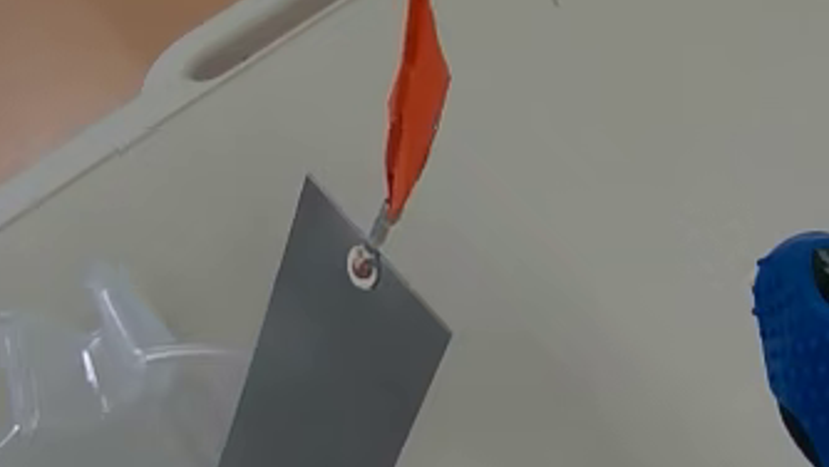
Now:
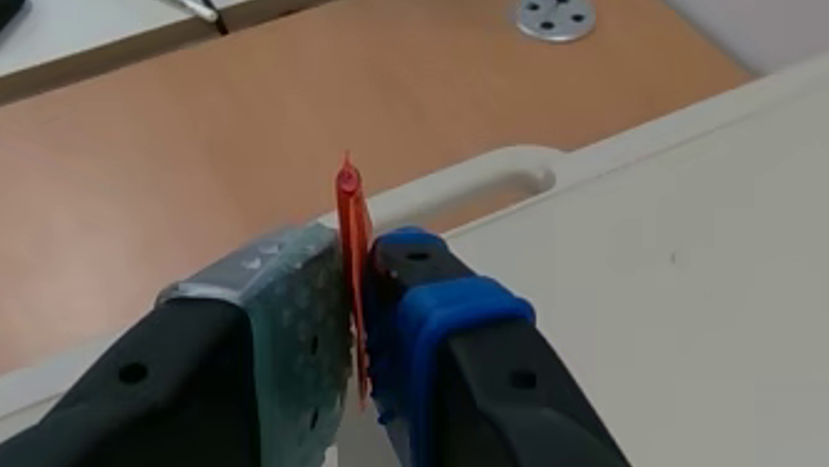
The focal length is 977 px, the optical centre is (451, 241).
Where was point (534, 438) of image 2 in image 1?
on the gripper
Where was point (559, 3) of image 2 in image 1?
out of view
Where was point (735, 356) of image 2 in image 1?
[628, 82]
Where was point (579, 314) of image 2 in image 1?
[453, 76]
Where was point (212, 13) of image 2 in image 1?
out of view
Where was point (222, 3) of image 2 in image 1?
out of view
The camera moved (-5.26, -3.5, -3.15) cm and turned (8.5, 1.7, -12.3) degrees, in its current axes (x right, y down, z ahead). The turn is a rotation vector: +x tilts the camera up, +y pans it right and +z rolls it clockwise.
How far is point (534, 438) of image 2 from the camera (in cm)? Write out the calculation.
Match in image 1: it moves with the camera, so can't triangulate
Estimated depth ≈ 8.0 cm
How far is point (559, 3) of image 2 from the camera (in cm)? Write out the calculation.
Match in image 1: out of view, so can't triangulate
Estimated depth ≈ 87.8 cm
